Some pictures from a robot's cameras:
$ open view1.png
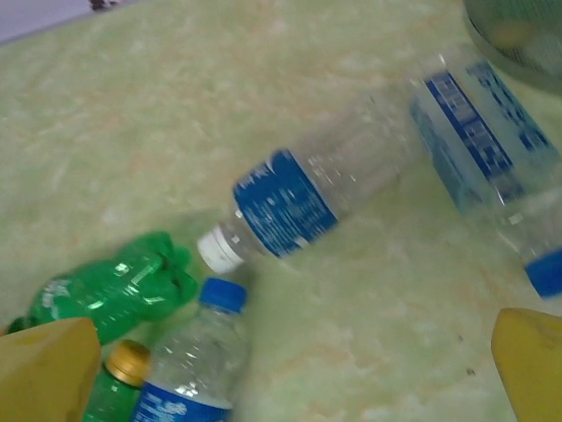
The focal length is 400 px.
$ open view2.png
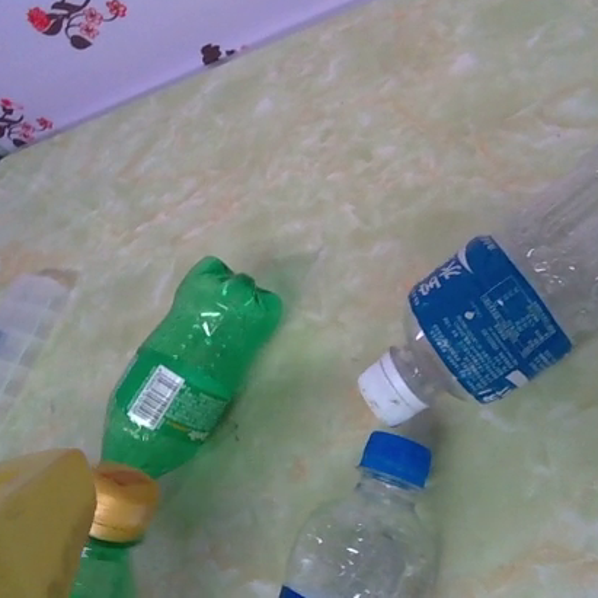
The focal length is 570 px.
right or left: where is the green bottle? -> left
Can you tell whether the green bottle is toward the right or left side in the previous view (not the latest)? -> left
